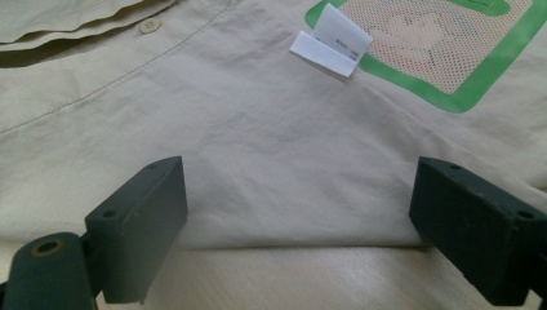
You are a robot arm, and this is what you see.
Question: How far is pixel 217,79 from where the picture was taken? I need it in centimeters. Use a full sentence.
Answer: Looking through the camera, pixel 217,79 is about 12.7 cm away.

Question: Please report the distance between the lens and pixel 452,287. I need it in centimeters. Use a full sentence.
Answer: The distance between the lens and pixel 452,287 is 8.2 cm.

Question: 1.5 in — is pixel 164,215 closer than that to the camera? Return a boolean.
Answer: false

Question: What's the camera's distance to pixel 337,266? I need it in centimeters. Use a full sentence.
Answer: The distance from the camera to pixel 337,266 is 9.0 cm.

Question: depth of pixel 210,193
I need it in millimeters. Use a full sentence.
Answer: Pixel 210,193 appears at a camera distance of 102 mm.

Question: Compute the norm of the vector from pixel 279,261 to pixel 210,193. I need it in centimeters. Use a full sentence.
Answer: The 3D distance between pixel 279,261 and pixel 210,193 comes to 3.4 cm.

